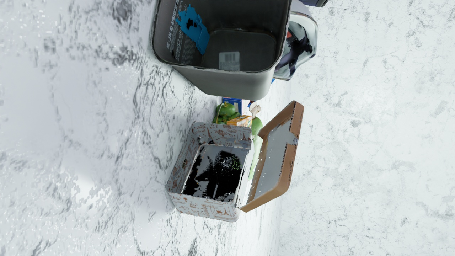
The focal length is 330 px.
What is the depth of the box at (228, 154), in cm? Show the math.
Endpoints: (171, 171), (292, 171)
Physical span ~ 22.2 cm
Span in the image = 292 - 171 = 121 px
Depth = focal length * physical span / span in the image = 330 * 22.2 / 121 = 60.5 cm
